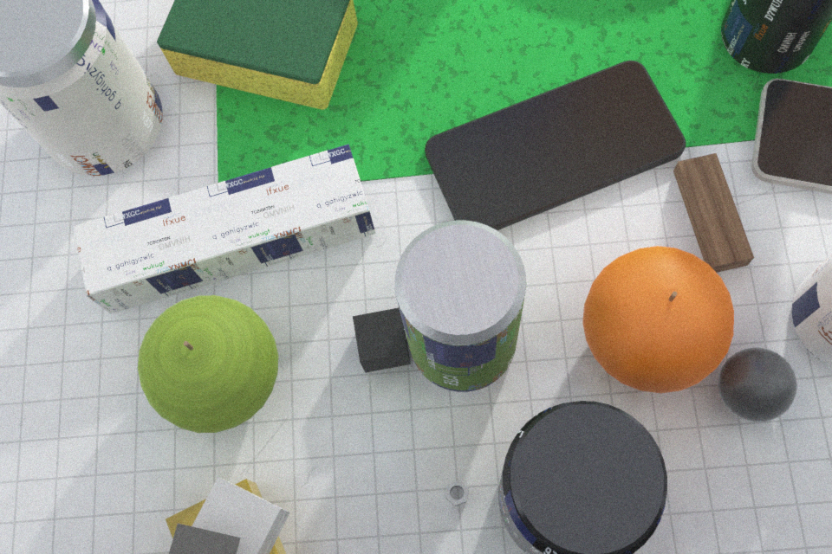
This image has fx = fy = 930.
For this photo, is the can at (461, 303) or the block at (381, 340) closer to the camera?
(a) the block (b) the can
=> b
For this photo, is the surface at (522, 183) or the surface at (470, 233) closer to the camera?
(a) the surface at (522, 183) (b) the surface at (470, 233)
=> b
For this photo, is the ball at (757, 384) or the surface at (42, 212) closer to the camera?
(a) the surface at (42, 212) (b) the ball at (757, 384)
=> b
